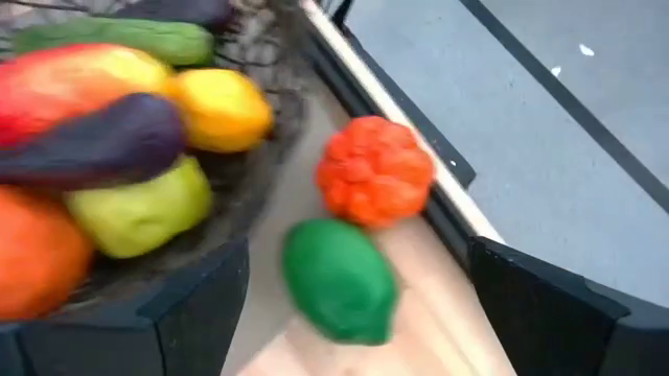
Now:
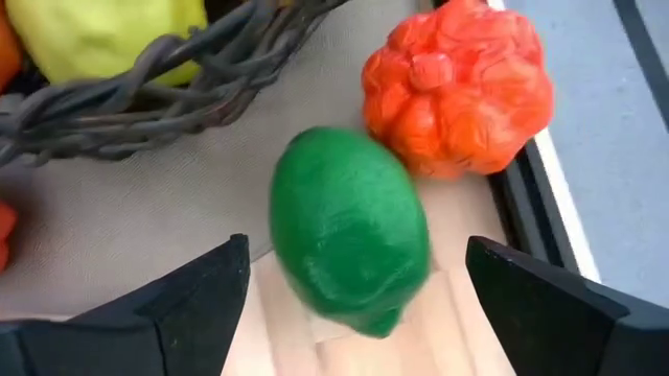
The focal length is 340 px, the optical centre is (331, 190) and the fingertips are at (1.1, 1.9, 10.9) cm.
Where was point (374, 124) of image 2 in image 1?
[333, 208]
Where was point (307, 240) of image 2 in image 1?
[314, 295]
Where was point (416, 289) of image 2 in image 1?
[394, 307]
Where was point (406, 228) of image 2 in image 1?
[375, 270]
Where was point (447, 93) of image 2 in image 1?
[369, 179]
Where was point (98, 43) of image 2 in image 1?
[147, 221]
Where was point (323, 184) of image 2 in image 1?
[316, 260]
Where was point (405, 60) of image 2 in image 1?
[338, 165]
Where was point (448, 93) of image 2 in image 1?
[370, 179]
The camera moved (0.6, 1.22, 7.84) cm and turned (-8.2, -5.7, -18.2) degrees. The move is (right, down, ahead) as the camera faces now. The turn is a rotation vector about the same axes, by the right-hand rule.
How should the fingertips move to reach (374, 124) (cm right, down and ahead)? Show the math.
Same point in image 1: (333, 208)
Lens distortion: small
Corrected for the turn = (333, 208) rotated by (8.2, 5.7, 18.2) degrees = (368, 165)
Shift in y = 165 - 124 = 41 px
Pixels from centre = 165 - 190 = -25 px
Depth = (focal length * move down - pixels from centre * move ahead) / shift = (340 * 1.22 - (-25) * 7.84) / 41 = (414.8 - (-196)) / 41 = 610.8 / 41 = 14.9 cm
Right of the camera = (x - centre x) * depth / focal length = (374 - 331) * 14.9 / 340 = 1.9 cm
Down from the camera = (y - centre y) * depth / focal length = (124 - 190) * 14.9 / 340 = -2.9 cm
From the fingertips = (right, down, depth) - fingertips = (1.9, -2.9, 14.9) - (1.1, 1.9, 10.9) = (0.8, -4.8, 4.0) cm
Between the fingers? no
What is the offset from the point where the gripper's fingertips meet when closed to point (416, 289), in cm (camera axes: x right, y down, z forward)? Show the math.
Same point in image 1: (394, 307)
Lens distortion: small
Corrected for the turn = (394, 307) rotated by (8.2, 5.7, 18.2) degrees = (394, 276)
Shift in x = 394 - 416 = -22 px
Pixels from centre = 394 - 331 = 63 px
Depth = (focal length * move right - pixels from centre * move ahead) / shift = (340 * 0.6 - 63 * 7.84) / (-22) = (204 - 493.92) / (-22) = -289.92 / (-22) = 13.2 cm
Right of the camera = (x - centre x) * depth / focal length = (416 - 331) * 13.2 / 340 = 3.3 cm
Down from the camera = (y - centre y) * depth / focal length = (289 - 190) * 13.2 / 340 = 3.8 cm
From the fingertips = (right, down, depth) - fingertips = (3.3, 3.8, 13.2) - (1.1, 1.9, 10.9) = (2.2, 1.9, 2.3) cm
Between the fingers? no
